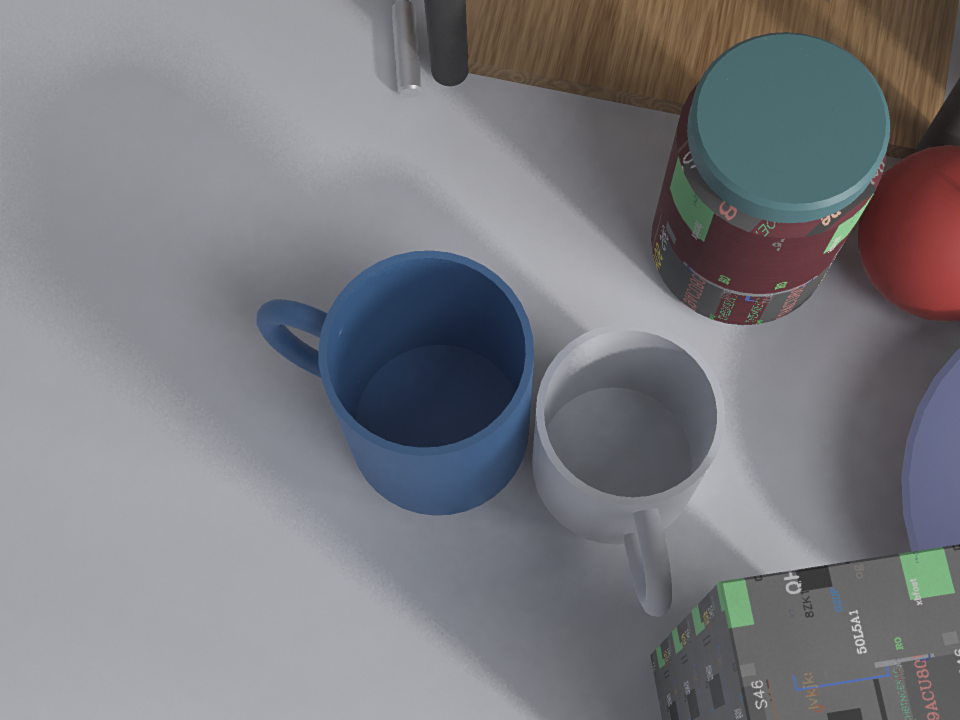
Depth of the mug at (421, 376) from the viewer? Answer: 0.622m
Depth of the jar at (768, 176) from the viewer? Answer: 0.515m
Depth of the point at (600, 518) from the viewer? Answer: 0.556m
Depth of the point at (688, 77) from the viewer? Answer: 0.655m
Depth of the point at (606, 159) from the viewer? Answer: 0.656m
